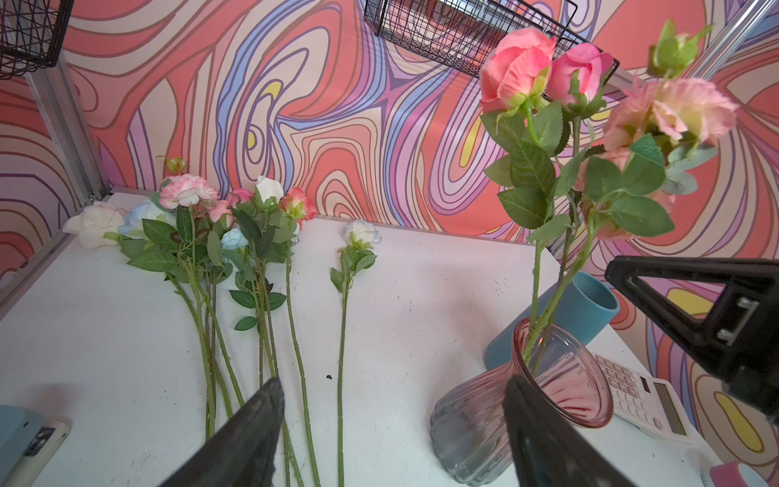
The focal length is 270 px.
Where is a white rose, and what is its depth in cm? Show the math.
Location: (361, 234)
Edge pixels: (344, 228), (380, 240)
Apparent size = √((380 - 344)² + (240 - 228)²) = 38 px
Real size ≈ 8.2 cm
Distance = focal length · real size / apparent size = 270 · 8.2 / 38 = 58.3 cm
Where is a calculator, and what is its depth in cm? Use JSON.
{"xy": [647, 403], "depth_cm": 51.6}
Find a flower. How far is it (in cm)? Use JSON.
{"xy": [101, 218], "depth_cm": 39.1}
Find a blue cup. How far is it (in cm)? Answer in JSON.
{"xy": [588, 307], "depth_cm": 35.7}
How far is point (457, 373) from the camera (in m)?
0.463
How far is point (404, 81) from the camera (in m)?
0.548
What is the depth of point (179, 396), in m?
0.324
